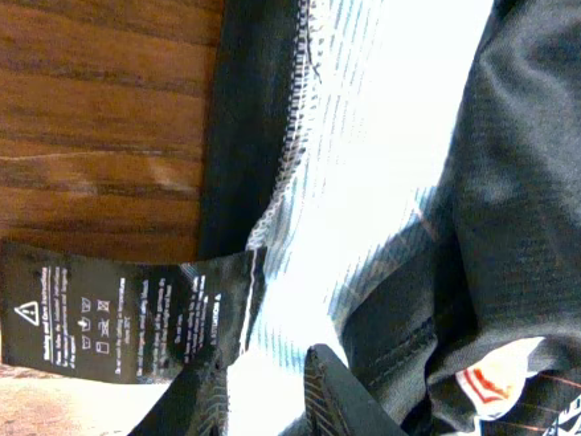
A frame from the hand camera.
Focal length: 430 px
Camera-to-spot at pixel (236, 219) range, in centimeters? Just the number.
Answer:
9.6
Camera-to-spot at pixel (361, 378) range, in centimeters? Just the number.
Answer:
11.6
Camera-to-spot at pixel (66, 331) range, in centimeters? Just the number.
Answer:
9.0
Camera-to-spot at pixel (410, 51) range, in centimeters? Just the number.
Answer:
9.5
